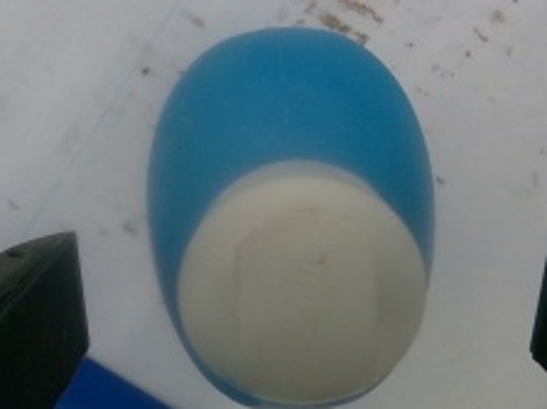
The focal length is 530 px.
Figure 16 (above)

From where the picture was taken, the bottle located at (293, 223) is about 6 cm away.
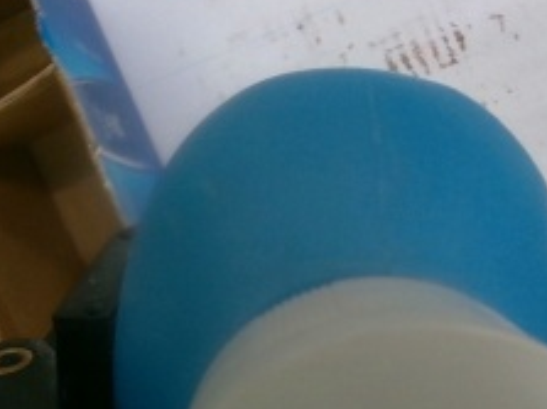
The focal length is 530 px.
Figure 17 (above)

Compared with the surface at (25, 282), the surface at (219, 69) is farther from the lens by 9 cm.
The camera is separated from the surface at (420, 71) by 43 cm.
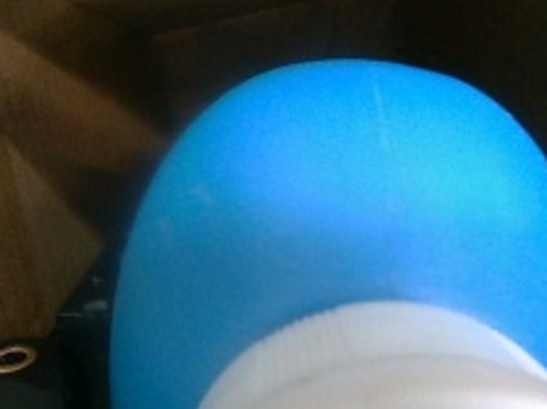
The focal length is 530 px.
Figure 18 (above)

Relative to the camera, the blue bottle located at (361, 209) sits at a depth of 7 cm.
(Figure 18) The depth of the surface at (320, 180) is 8 cm.
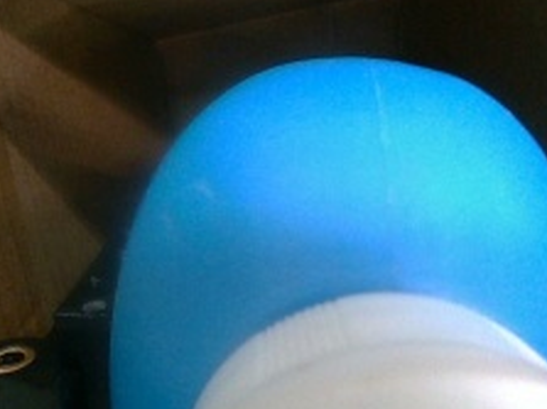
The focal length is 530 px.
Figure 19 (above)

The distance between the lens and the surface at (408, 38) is 20 cm.
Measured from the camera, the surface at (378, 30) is 21 cm away.
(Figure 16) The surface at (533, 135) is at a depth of 26 cm.
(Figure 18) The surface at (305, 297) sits 7 cm from the camera.
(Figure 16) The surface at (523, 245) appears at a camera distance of 27 cm.
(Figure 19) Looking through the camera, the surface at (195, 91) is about 22 cm away.
